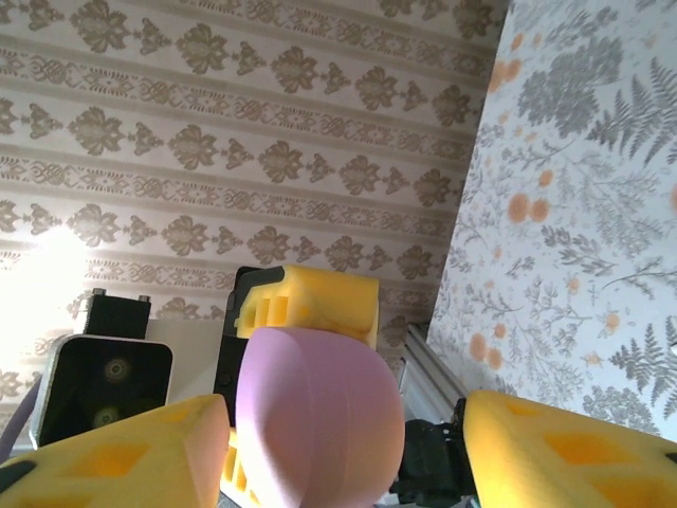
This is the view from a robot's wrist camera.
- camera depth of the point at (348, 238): 73.4 cm
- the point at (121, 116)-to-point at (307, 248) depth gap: 12.2 cm
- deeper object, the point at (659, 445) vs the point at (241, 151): the point at (241, 151)
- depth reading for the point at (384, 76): 66.7 cm
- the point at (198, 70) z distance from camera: 60.5 cm
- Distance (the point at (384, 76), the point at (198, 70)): 28.8 cm
